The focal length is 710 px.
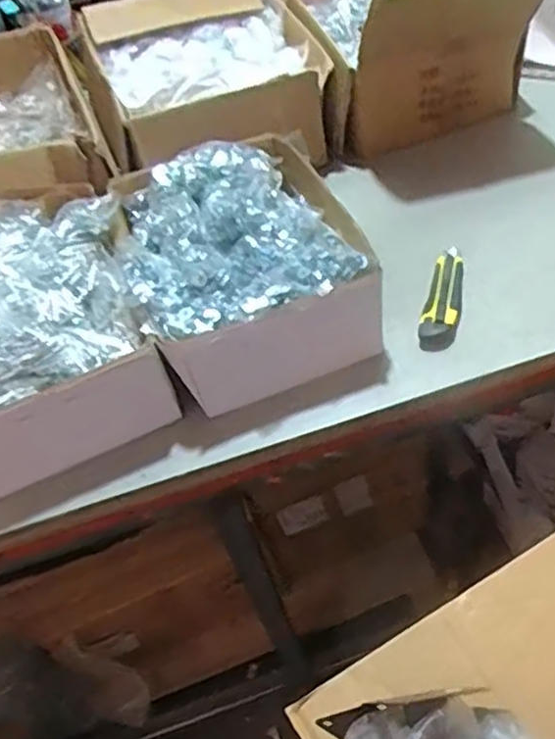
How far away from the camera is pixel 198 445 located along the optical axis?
28.93 inches

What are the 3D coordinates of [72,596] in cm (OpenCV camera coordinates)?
(-28.9, 33.0, 103.1)

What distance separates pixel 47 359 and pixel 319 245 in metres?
0.281

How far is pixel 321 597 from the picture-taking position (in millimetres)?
1220

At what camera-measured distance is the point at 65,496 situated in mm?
713

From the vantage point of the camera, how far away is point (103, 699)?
1.136m

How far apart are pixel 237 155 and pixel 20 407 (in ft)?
1.170

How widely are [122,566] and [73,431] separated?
0.383 metres

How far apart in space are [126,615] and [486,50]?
3.130 ft

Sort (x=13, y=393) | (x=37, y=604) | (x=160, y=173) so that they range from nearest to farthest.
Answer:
1. (x=13, y=393)
2. (x=160, y=173)
3. (x=37, y=604)

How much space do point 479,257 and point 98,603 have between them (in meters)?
0.733

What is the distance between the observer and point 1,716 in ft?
3.776

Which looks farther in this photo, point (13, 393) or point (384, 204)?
point (384, 204)

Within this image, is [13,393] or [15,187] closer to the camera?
[13,393]

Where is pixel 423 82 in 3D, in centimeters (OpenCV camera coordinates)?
(19.3, -35.9, 96.0)

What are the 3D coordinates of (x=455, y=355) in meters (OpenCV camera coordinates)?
(0.192, -0.013, 0.749)

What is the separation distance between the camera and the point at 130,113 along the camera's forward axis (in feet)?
2.984

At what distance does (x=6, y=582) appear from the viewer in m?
0.944

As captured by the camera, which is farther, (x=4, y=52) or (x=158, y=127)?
(x=4, y=52)

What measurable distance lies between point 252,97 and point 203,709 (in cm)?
96.3

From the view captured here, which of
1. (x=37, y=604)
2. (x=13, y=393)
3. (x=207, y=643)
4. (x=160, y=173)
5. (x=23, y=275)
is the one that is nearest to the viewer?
(x=13, y=393)

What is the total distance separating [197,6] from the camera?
1.067 metres

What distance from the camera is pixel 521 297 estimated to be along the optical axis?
0.815m
